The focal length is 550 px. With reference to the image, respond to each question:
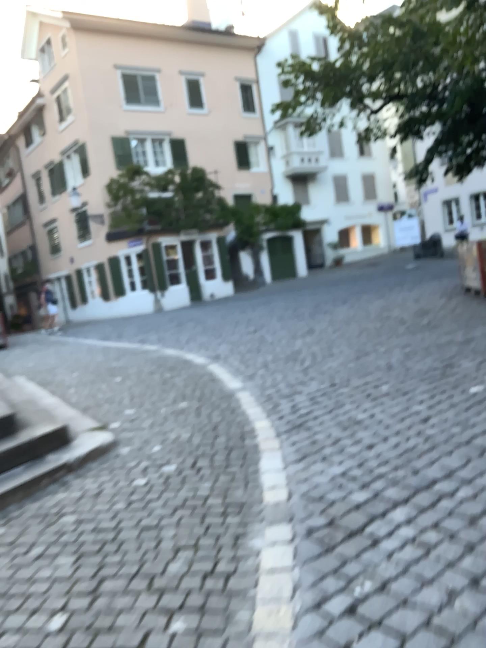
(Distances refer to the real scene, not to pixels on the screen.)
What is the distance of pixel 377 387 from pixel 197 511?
247 centimetres

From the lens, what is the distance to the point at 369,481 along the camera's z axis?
2.99m

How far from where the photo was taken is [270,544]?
248 cm

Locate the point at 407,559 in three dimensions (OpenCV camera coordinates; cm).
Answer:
(67, 98, 221)

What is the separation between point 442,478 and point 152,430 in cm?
235

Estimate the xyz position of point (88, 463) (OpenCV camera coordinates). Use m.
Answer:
(-1.06, 1.02, 3.79)

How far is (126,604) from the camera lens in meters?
2.15

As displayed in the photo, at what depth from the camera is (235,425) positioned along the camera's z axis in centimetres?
437

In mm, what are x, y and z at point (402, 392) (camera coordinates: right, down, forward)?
(1350, 634, 4586)

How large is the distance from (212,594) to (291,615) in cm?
35

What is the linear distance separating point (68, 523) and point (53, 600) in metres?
0.68

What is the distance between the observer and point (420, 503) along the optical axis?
2641mm

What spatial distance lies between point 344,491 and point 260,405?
2010 mm

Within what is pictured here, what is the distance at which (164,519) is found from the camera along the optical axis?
285cm

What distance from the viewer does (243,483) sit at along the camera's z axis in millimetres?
3215

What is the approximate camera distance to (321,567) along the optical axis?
225 centimetres

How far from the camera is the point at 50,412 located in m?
4.47
